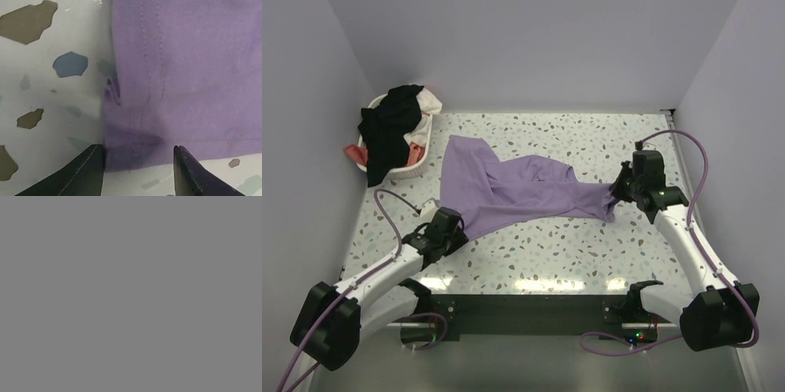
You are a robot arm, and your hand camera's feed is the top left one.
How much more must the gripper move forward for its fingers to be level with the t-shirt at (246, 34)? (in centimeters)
5.0 cm
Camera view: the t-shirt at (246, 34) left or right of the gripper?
right
